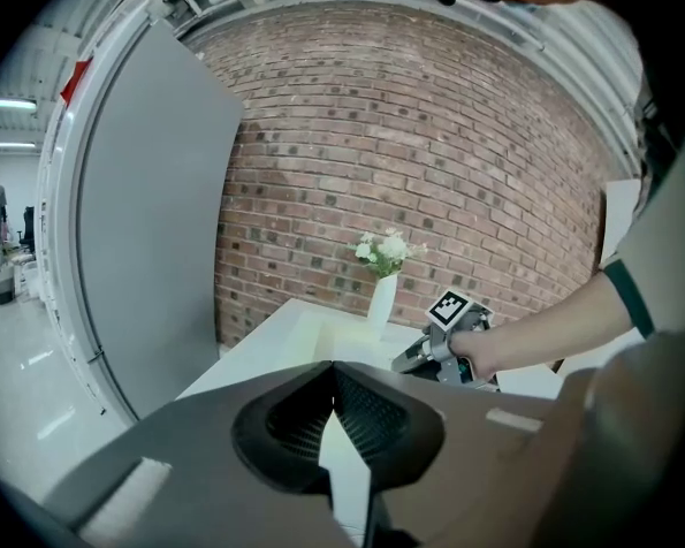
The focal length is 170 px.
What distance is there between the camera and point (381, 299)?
1.860ft

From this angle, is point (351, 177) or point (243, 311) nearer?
point (351, 177)

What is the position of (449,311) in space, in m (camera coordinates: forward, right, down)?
(0.253, 0.173, 0.059)

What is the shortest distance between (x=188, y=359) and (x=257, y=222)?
0.661m

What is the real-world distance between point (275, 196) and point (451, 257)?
73.5 cm

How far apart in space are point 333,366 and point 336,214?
600mm

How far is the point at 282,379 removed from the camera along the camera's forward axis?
3.03 inches

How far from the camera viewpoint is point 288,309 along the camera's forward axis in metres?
0.606

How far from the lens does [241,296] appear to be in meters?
0.734

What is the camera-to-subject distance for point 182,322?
500mm

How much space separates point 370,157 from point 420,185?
8.45 inches

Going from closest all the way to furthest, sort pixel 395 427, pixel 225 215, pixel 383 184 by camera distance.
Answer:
pixel 395 427, pixel 383 184, pixel 225 215

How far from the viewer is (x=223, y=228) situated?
67.8 centimetres

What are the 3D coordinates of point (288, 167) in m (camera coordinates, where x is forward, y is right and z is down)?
(0.607, -0.209, -0.421)

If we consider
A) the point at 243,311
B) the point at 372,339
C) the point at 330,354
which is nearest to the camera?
the point at 330,354

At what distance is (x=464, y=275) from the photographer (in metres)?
0.630

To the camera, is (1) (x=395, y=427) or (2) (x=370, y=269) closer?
(1) (x=395, y=427)

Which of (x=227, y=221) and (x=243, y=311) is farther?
(x=243, y=311)

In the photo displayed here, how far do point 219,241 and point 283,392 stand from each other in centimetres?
85.1

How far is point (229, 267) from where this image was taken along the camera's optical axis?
0.712 meters

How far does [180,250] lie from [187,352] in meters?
0.427

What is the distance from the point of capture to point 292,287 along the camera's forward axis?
702 millimetres

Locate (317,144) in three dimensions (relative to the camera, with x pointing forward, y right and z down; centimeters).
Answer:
(58.2, -9.4, -50.2)
